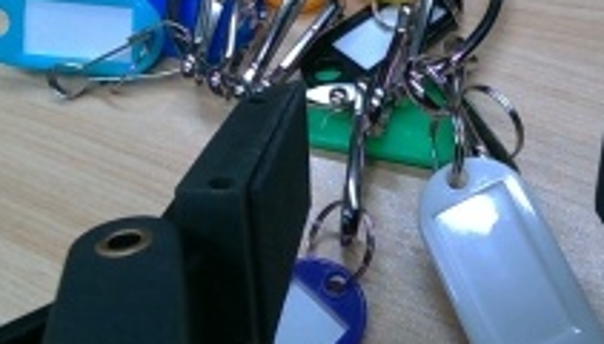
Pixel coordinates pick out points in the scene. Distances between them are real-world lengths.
Straight-line distance, pixel <548, 50> to pixel <459, 32>: 2.3 centimetres.
Straight-line distance, pixel <150, 141> to pixel <525, 98>: 9.0 centimetres.
Straight-line distance, pixel <50, 30> to pixel <545, 121>: 12.5 centimetres.
Pixel <548, 50> sits 14.5 centimetres from the camera.
The distance from the camera to pixel <50, 30> comes out to 16.7 centimetres.
By my estimate, pixel <545, 121> is 13.5 centimetres from the camera.
Pixel <150, 141> has a depth from the camera of 15.6 centimetres.
The distance between the lens and pixel <525, 98> is 13.9 centimetres.
